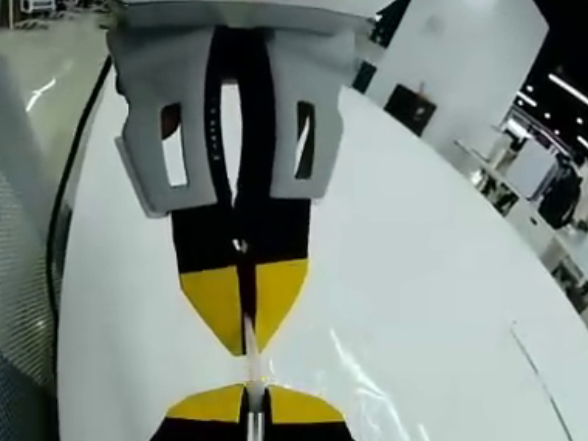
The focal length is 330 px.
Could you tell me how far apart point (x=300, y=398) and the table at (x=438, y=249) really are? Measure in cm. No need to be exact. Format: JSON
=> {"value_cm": 50}
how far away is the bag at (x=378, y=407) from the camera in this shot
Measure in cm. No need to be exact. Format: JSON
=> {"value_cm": 23}
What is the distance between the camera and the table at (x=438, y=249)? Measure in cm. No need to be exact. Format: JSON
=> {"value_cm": 53}
